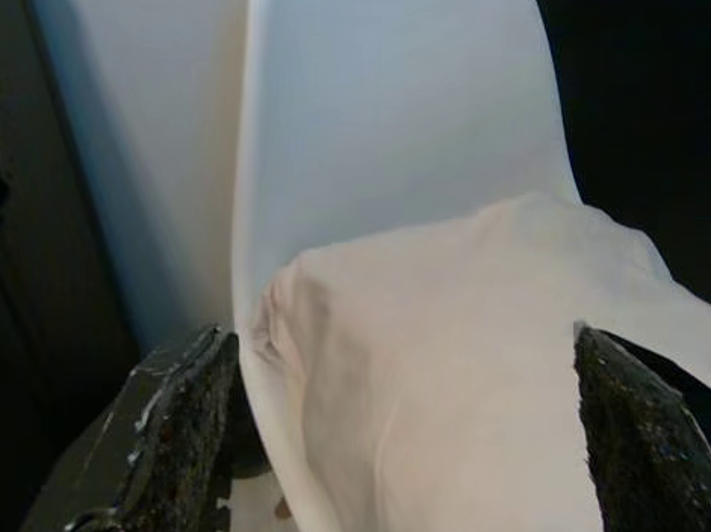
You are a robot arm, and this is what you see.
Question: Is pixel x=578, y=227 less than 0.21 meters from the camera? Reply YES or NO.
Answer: NO

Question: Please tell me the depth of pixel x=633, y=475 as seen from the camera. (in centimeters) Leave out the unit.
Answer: 9.1

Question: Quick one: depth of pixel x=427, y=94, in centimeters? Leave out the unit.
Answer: 56.5

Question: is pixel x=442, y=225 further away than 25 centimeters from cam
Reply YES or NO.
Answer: YES

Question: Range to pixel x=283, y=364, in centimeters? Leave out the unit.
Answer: 52.0

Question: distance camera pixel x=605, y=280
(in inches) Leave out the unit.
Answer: 17.3

